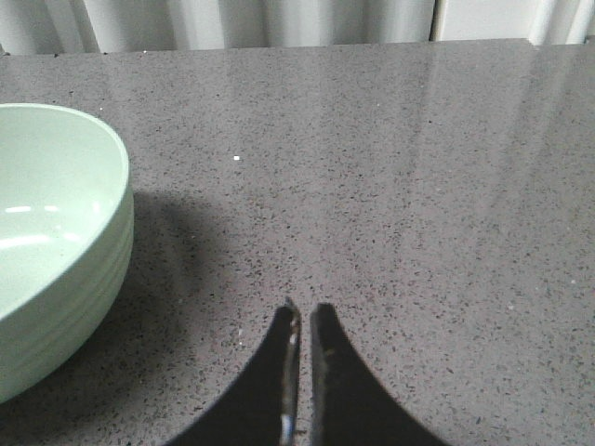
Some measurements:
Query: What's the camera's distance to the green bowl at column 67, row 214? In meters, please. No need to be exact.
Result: around 0.31 m
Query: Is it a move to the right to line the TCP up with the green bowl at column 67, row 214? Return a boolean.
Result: false
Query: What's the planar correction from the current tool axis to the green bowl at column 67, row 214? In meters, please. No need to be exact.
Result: left 0.16 m / down 0.04 m
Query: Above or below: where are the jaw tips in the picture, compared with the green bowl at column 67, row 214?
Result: below
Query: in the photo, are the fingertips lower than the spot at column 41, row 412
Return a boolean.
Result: false
